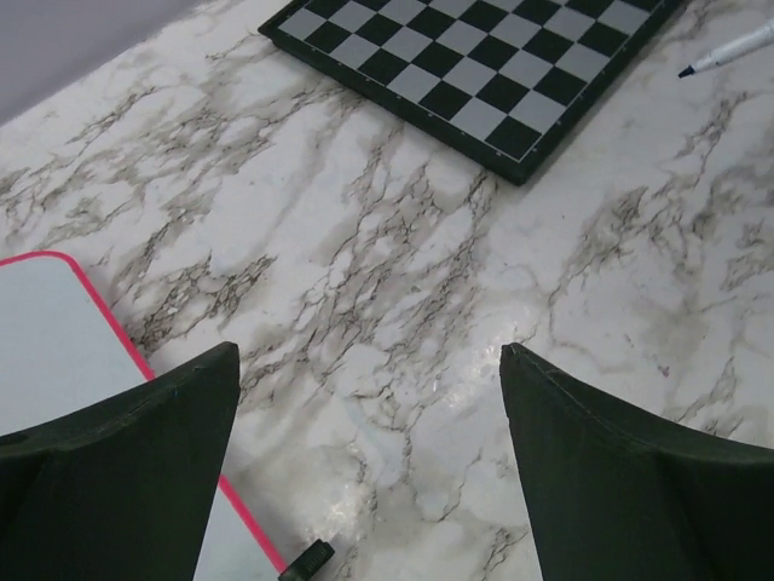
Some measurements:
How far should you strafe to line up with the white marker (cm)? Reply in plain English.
The lateral offset of the white marker from the gripper fingertips is 14.3 cm right.

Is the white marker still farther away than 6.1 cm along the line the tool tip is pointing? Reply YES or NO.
YES

